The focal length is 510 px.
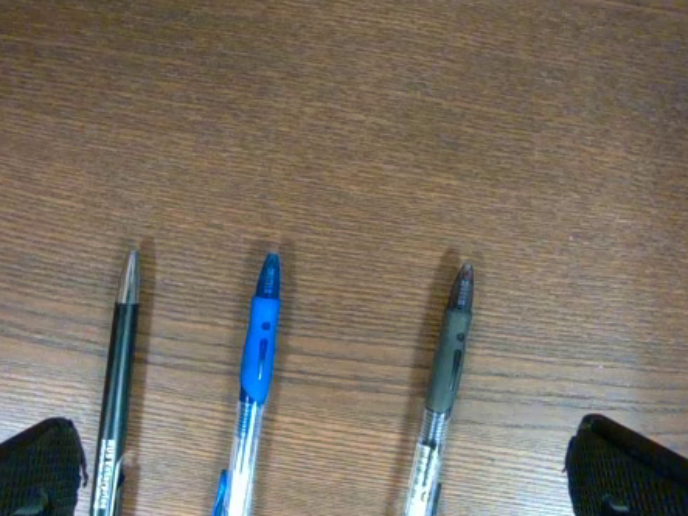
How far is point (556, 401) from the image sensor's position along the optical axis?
0.668ft

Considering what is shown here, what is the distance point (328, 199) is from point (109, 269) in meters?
0.091

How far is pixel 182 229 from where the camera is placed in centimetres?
19.6

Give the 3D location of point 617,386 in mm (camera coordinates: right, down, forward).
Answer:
(110, 52, 204)

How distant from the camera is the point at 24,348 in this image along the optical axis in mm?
197

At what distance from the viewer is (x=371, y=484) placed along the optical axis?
0.204 metres

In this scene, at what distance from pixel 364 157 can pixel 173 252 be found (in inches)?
3.28

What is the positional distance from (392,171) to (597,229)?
0.275 feet

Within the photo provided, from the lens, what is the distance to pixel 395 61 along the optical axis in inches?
7.66

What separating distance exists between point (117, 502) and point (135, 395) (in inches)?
1.68

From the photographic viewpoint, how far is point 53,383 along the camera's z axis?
198 millimetres

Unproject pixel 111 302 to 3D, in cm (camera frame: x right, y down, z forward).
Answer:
(-9.2, 1.8, 19.7)

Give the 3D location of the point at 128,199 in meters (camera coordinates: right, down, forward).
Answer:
(-0.084, -0.023, 0.195)

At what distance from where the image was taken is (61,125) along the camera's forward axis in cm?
19.3

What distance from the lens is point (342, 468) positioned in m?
0.203

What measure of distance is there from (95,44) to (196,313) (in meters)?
0.111

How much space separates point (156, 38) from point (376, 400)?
16.5cm

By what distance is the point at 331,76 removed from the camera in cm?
19.4
